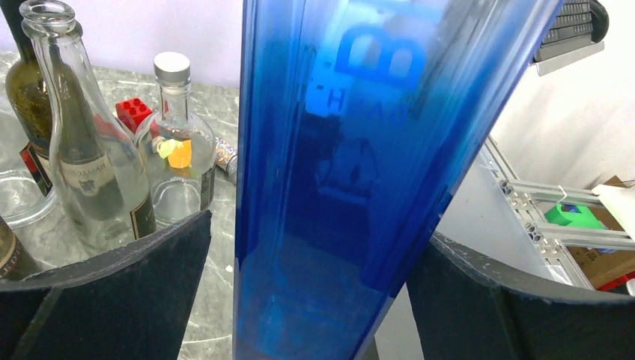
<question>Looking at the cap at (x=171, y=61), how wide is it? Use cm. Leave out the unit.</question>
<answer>3.1</answer>
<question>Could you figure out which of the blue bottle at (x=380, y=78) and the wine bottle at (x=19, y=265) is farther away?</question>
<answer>wine bottle</answer>
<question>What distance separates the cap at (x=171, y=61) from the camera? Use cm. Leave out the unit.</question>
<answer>31.1</answer>
